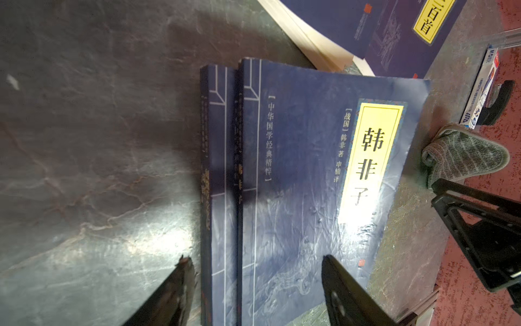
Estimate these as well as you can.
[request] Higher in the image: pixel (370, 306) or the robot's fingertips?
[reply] The robot's fingertips
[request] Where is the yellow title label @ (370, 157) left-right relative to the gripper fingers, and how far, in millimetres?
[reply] 83 mm right
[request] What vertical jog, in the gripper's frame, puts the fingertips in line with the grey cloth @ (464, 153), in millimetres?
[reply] 47 mm down
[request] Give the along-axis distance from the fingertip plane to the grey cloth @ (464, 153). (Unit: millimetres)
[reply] Approximately 233 mm
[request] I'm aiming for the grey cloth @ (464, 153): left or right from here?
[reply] Right
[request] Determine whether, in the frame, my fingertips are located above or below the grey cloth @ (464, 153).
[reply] Below
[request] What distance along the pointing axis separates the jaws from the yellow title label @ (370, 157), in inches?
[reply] Approximately 2.3 in
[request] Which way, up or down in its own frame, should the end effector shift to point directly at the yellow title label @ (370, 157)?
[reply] Up
